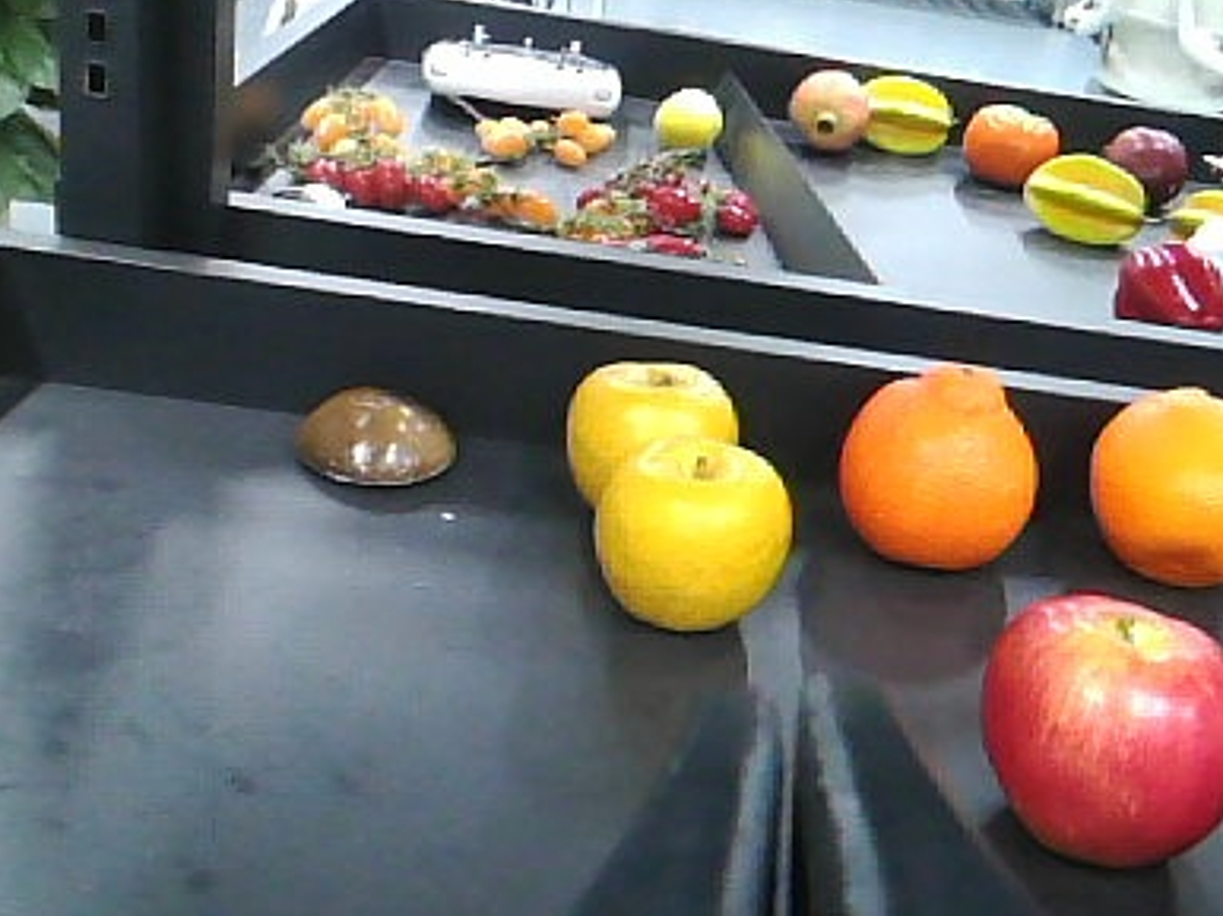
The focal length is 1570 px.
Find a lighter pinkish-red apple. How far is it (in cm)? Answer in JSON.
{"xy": [1113, 724], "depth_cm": 53.8}
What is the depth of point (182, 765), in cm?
53.7
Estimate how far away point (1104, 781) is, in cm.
53.7
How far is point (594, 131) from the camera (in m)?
1.36
